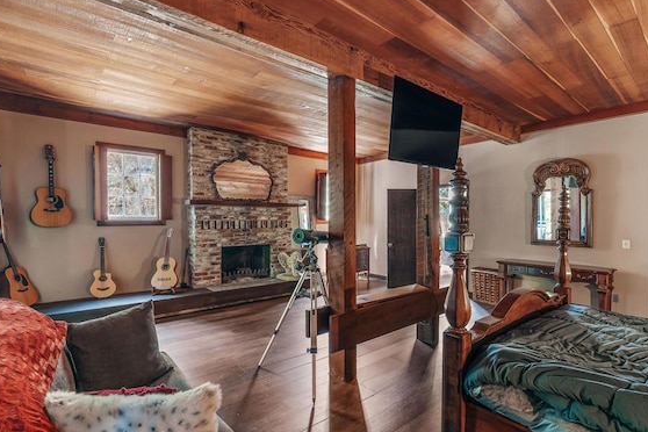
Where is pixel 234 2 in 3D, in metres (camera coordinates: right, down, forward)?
(-0.52, -1.22, 1.92)

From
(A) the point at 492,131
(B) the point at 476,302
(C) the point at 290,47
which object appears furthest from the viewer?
(B) the point at 476,302

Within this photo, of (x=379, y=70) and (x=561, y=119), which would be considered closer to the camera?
(x=379, y=70)

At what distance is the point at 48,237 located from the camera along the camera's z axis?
4.07 meters

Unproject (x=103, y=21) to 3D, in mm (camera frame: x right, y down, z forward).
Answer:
(-1455, -1285, 2199)

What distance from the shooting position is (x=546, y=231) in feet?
15.3

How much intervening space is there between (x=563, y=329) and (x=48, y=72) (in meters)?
4.67

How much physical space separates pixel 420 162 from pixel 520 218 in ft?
9.61

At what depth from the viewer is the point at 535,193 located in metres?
4.72

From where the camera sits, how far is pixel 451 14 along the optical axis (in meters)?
2.14

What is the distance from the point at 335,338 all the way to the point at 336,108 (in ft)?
5.74

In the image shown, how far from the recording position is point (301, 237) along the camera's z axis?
2464 mm

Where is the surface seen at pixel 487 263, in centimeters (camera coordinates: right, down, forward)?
(252, 73, 526)

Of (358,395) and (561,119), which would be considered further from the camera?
(561,119)

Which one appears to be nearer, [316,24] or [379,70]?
[316,24]

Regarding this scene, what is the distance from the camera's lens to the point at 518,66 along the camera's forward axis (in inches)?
115

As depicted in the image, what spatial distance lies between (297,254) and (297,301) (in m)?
1.16

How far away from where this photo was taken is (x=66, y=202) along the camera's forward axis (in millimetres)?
4189

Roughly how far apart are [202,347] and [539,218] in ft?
15.1

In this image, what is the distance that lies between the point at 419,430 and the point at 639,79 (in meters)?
3.80

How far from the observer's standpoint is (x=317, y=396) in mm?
2500

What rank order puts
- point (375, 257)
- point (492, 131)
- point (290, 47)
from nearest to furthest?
1. point (290, 47)
2. point (492, 131)
3. point (375, 257)

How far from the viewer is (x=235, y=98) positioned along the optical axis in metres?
3.70
